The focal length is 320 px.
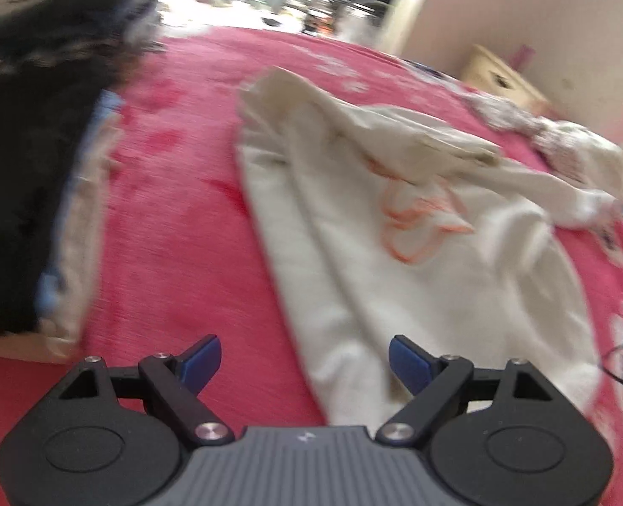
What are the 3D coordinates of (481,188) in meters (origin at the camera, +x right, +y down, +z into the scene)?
(0.226, -0.087, 0.371)

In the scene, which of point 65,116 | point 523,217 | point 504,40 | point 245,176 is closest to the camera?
point 65,116

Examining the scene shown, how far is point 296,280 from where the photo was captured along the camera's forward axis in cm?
23.3

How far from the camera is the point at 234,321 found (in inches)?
8.03

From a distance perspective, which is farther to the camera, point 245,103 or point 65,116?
point 245,103

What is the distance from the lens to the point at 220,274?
221 millimetres

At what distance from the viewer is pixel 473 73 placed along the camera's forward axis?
4.320ft

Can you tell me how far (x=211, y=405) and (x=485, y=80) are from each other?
1725mm

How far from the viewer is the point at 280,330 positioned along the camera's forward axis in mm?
209

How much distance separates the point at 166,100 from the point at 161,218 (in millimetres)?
196

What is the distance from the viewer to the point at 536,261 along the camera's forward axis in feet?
1.10

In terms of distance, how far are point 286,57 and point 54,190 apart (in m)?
0.47

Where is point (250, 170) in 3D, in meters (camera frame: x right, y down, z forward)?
(-0.056, -0.077, 0.282)

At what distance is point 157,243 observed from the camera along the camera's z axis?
0.722ft

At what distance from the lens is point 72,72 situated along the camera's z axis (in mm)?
192

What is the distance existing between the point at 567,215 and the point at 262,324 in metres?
0.58

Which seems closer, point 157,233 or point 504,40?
point 157,233

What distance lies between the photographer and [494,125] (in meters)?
0.57

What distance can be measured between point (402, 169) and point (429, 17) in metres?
1.53

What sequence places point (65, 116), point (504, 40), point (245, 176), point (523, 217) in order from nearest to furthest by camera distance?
point (65, 116) < point (245, 176) < point (523, 217) < point (504, 40)

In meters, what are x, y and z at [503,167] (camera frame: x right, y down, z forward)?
(0.292, -0.132, 0.404)

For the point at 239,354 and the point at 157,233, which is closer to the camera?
the point at 239,354

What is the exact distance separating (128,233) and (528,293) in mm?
402
